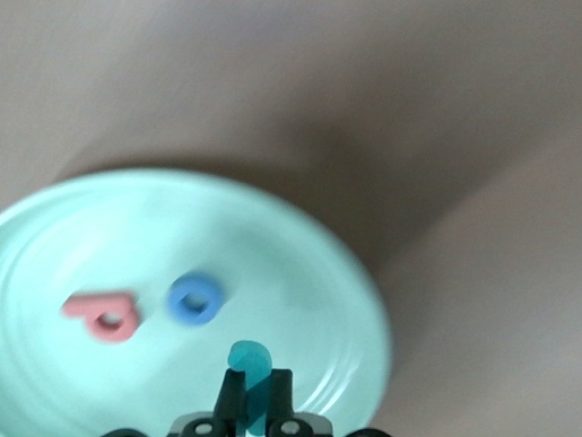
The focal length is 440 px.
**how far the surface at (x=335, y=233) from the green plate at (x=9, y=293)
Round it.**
15cm

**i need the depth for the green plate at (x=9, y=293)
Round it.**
19cm

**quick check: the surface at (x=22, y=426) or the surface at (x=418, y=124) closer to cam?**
the surface at (x=418, y=124)

